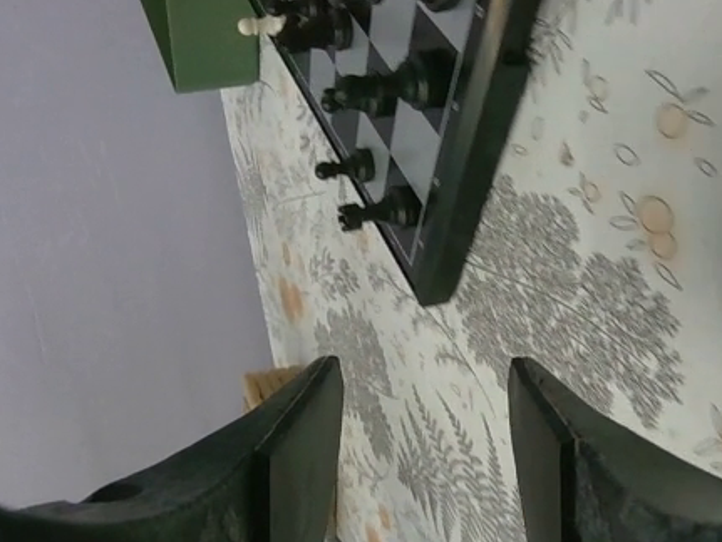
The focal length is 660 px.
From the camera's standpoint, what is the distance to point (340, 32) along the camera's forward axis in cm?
27.6

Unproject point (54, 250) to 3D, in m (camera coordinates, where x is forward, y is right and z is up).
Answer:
(0.673, -0.297, 0.020)

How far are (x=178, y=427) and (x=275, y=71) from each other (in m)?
0.435

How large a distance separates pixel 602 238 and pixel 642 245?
1.6 centimetres

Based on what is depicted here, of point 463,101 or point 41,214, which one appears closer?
point 463,101

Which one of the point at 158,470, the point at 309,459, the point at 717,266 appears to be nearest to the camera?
the point at 158,470

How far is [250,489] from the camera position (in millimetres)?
80

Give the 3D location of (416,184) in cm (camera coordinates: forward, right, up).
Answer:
(25.0, 2.2, 3.3)

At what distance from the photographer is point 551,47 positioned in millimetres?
185

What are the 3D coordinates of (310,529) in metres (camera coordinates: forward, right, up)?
(0.112, -0.008, -0.044)

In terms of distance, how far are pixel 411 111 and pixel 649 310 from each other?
115mm

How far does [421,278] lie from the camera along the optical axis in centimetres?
26.4

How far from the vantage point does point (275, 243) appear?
58.0cm

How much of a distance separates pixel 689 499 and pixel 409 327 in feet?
0.868

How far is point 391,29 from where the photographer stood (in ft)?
0.794

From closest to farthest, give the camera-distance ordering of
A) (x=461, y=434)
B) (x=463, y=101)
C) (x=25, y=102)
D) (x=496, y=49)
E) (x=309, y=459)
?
(x=309, y=459)
(x=496, y=49)
(x=463, y=101)
(x=461, y=434)
(x=25, y=102)

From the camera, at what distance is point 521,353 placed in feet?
0.772

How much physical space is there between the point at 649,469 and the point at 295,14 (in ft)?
0.882

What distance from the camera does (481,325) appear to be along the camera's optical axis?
260 mm

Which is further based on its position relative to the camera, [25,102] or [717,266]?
[25,102]

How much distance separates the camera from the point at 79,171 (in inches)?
26.51

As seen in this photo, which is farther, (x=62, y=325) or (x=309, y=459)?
(x=62, y=325)
